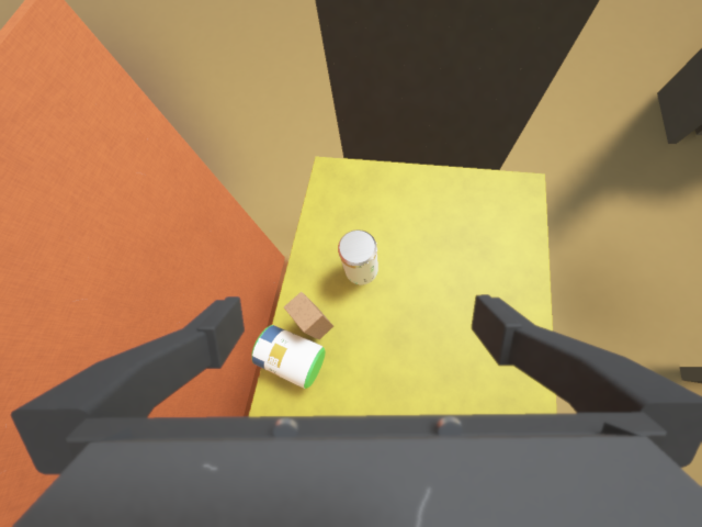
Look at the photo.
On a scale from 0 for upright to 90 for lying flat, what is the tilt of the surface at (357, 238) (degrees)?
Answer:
~90°
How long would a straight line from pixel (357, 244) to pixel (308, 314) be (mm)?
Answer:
~138 mm
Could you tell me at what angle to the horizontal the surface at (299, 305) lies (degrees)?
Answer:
~0°
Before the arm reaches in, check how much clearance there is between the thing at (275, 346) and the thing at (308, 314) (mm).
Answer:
~8 mm
